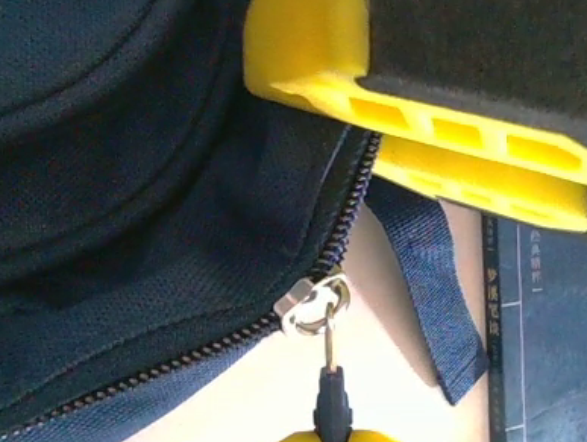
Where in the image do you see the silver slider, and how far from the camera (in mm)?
(311, 298), 108 mm

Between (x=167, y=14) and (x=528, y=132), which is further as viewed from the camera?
(x=167, y=14)

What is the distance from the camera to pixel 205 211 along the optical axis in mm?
150

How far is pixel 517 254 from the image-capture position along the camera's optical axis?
0.22 metres

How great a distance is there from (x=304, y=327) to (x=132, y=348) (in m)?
0.04

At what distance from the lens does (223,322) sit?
0.12 metres

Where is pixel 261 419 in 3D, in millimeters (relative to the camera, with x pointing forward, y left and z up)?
(190, 10, -64)

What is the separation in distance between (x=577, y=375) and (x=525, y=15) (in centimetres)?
21.2

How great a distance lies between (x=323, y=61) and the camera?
7.3 centimetres

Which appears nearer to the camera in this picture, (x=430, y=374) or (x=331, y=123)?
(x=331, y=123)

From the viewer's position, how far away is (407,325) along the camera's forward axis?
211mm

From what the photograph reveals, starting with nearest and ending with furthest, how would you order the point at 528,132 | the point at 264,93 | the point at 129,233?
the point at 528,132
the point at 264,93
the point at 129,233

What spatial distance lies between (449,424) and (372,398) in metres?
0.04

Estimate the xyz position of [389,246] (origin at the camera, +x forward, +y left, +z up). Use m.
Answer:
(0.208, -0.034, -0.009)

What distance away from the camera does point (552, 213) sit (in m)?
0.11

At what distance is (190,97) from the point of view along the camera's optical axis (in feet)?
0.54

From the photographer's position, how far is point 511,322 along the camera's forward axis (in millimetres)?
221
